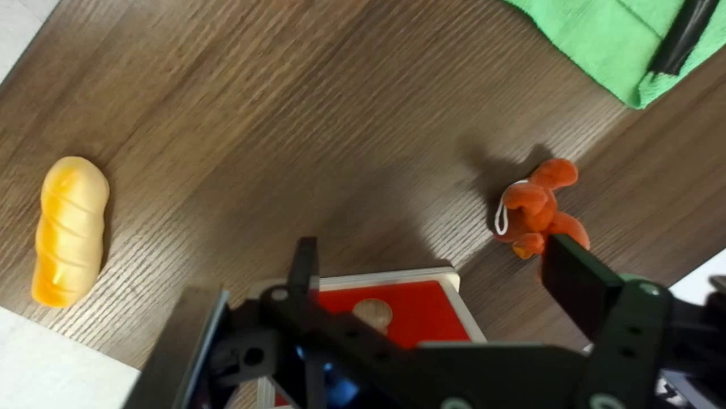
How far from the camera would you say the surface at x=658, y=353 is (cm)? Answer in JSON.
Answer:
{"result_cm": 8.5}
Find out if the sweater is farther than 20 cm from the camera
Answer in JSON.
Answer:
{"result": null}
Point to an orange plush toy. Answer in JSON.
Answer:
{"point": [539, 205]}
